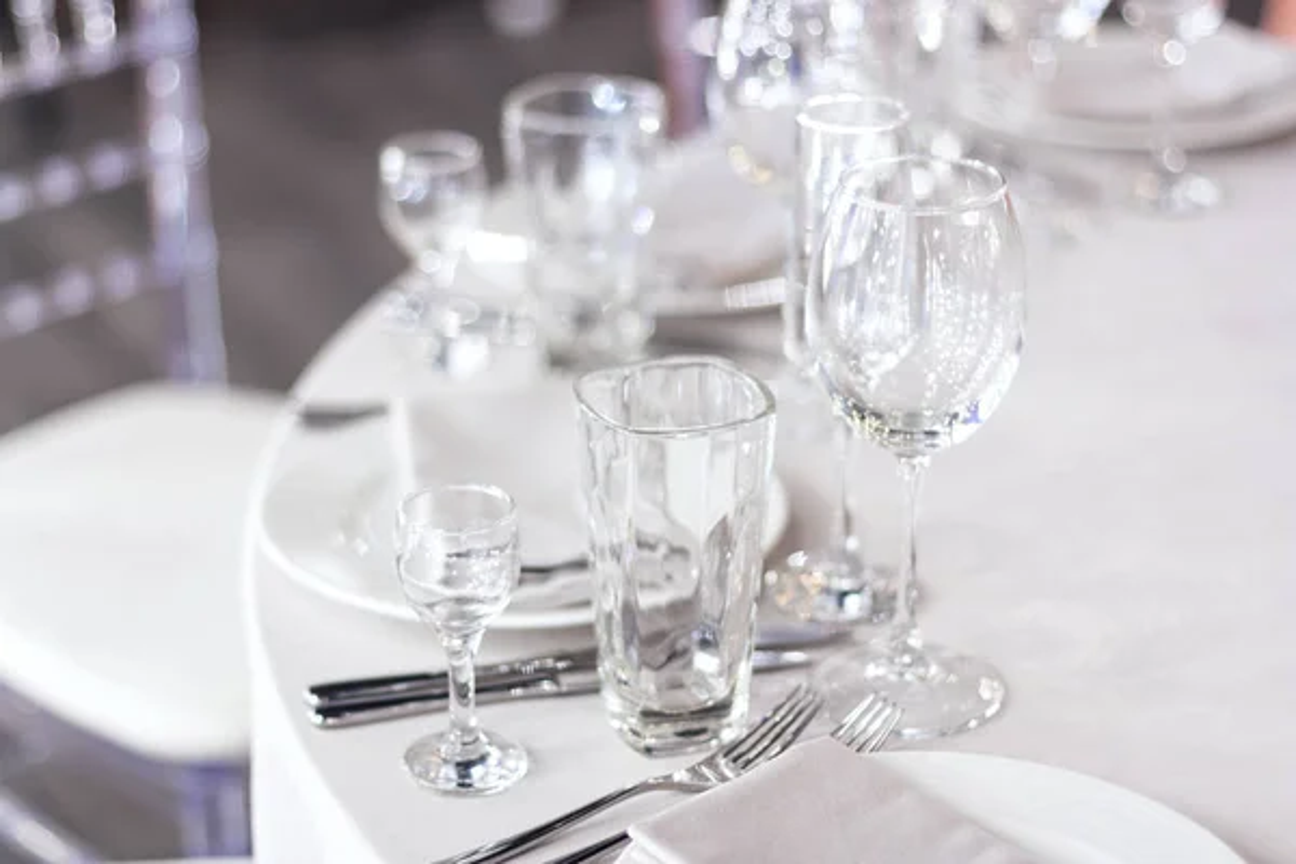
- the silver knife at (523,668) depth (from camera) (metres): 1.11
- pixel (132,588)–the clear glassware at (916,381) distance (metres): 0.64
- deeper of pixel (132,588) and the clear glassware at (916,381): pixel (132,588)
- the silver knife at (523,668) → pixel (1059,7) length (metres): 0.67
